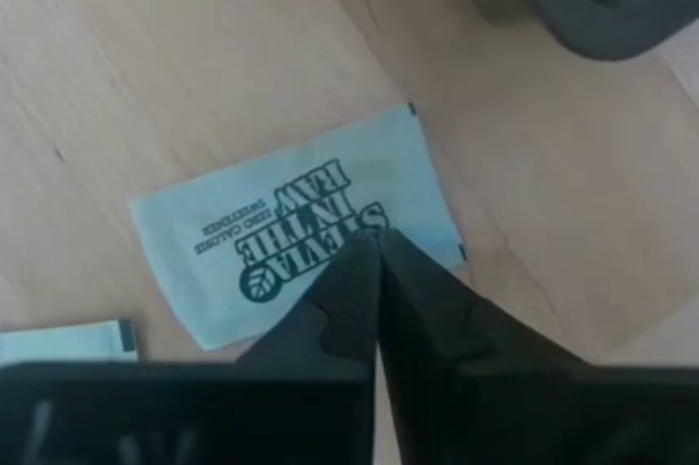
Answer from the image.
[request] Gripper needs to go left or right to reach the Stevia packet at x=291, y=217?
[reply] It's left for the Stevia packet at x=291, y=217.
[request] In the wrist camera, up or down from the end effector centerline, how far is the Stevia packet at x=291, y=217? (in millimetres)
[reply] Nudge it 12 millimetres up.
